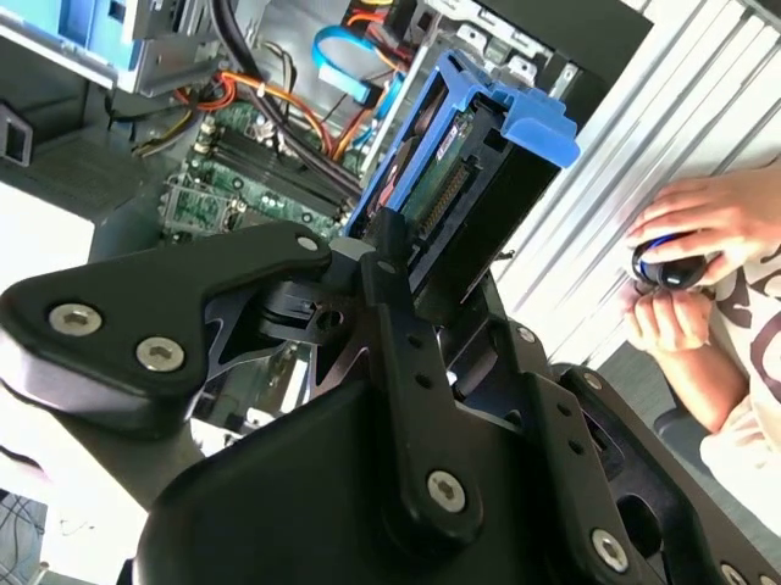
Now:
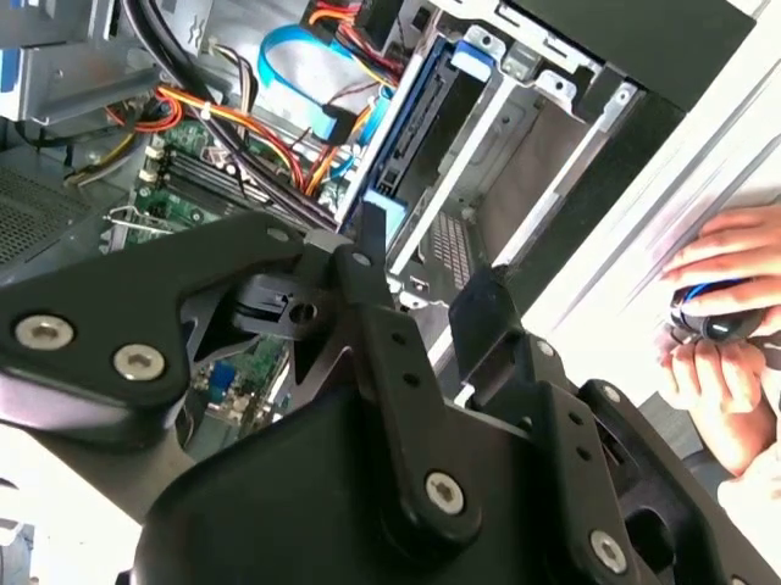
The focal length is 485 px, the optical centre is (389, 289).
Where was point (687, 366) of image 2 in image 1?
[647, 310]
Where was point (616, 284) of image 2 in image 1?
[588, 244]
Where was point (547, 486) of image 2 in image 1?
on the gripper
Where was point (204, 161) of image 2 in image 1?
[247, 136]
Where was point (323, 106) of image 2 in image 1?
[359, 80]
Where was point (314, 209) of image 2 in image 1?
[340, 171]
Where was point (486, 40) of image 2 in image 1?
[472, 36]
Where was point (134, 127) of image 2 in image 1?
[196, 106]
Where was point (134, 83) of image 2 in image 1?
[200, 70]
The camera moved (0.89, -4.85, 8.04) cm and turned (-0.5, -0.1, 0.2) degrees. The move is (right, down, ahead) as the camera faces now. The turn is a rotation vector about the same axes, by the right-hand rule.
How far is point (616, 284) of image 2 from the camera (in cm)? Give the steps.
Match in image 1: (588, 244)
Lens distortion: small
With the camera's turn undone = (588, 244) rotated by (0.5, 0.1, -0.2) degrees = (589, 239)
Disparity in y = 239 - 284 = -45 px
Pixels from centre = 239 - 289 = -50 px
Depth = (focal length × move down - pixels from centre × move ahead) / disparity = (485 × (-4.85) - (-50) × 8.04) / (-45) = (-2352.25 - (-402)) / (-45) = -1950.25 / (-45) = 43.3 cm
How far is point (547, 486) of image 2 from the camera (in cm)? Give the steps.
Match in image 1: it moves with the camera, so can't triangulate
Depth ≈ 7.7 cm
